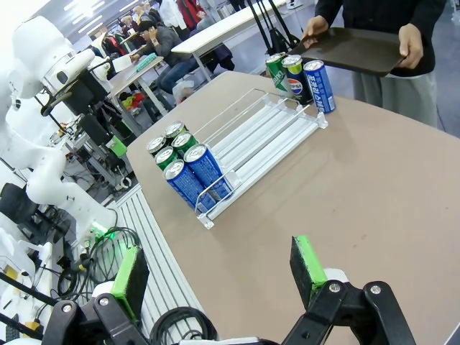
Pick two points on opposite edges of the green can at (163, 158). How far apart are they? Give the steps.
Actual size ~ 4.8 cm
Endpoints: (156, 164), (174, 150)
Size in the image = sqrt((174 - 156)**2 + (164 - 150)**2) = 23 px
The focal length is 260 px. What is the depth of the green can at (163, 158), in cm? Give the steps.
Depth = focal length * actual size / size in the image = 260 * 4.8 / 23 = 54.3 cm
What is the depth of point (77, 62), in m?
0.35
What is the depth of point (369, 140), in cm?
50.9
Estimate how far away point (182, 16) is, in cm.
361.0
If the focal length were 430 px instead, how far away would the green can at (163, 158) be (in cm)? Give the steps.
Depth = focal length * actual size / size in the image = 430 * 4.8 / 23 = 89.7 cm
